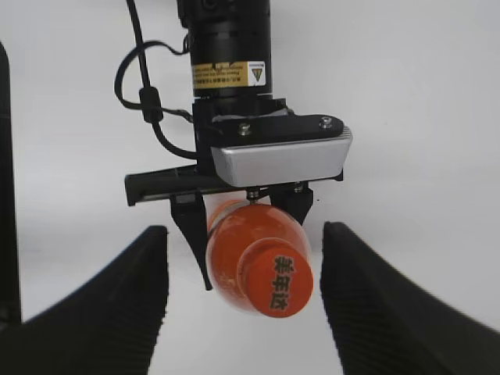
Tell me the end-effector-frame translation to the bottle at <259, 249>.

Right by 0.6 centimeters / down by 2.4 centimeters / forward by 3.6 centimeters

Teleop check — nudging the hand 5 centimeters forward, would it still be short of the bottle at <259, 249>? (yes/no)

No

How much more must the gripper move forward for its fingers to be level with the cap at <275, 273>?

Roughly 2.5 centimeters

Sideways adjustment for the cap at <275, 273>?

Right by 1.2 centimeters

